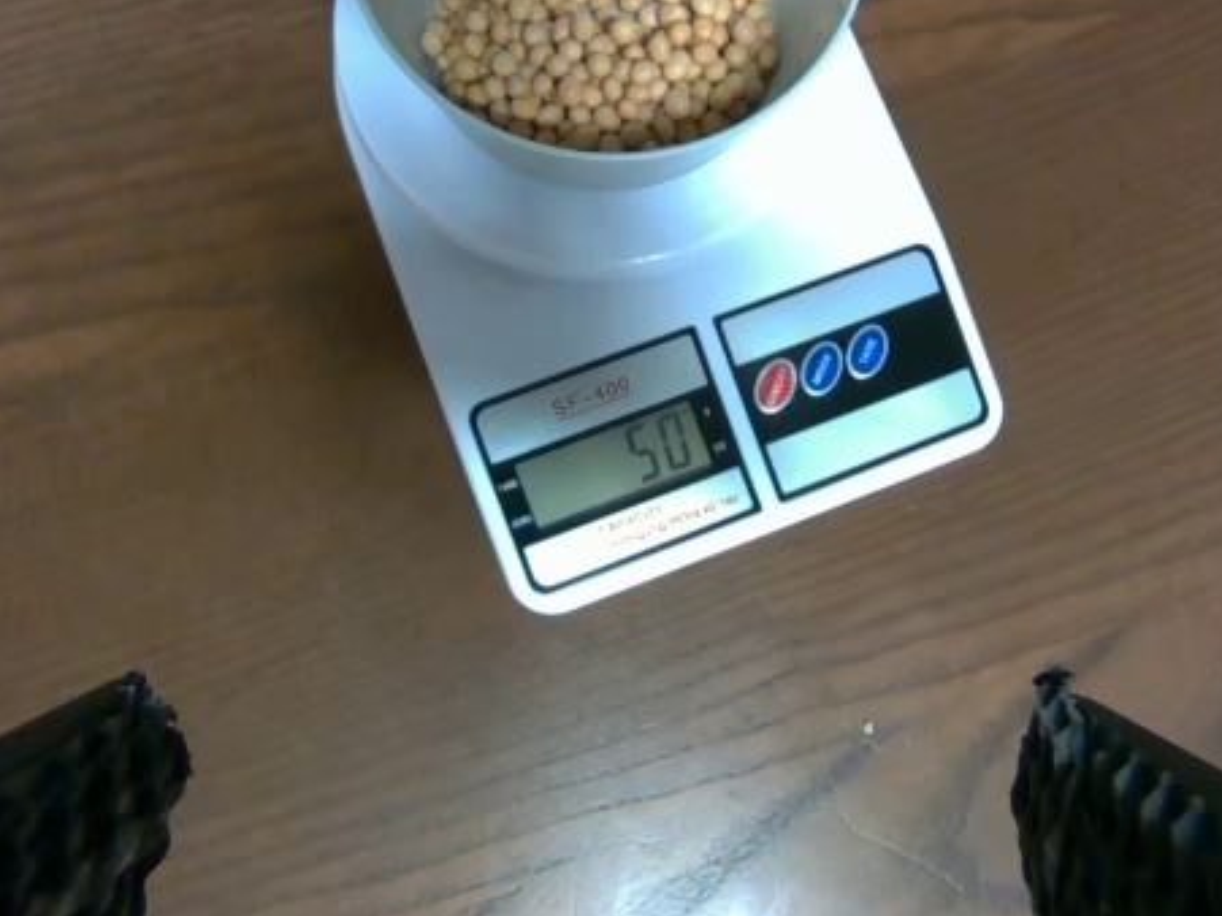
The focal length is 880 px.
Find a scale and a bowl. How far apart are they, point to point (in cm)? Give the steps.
Scale: pixel (703, 350), depth ≈ 25.3 cm
Bowl: pixel (535, 158), depth ≈ 19.8 cm
Difference across the image ≈ 5.8 cm
Depth difference = 25.3 − 19.8 = 5.5 cm
Distance = √(difference across the image² + depth difference²) = √(5.8² + 5.5²) = 8.0 cm
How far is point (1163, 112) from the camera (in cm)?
29.6
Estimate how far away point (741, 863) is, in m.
0.25
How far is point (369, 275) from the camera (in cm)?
26.7
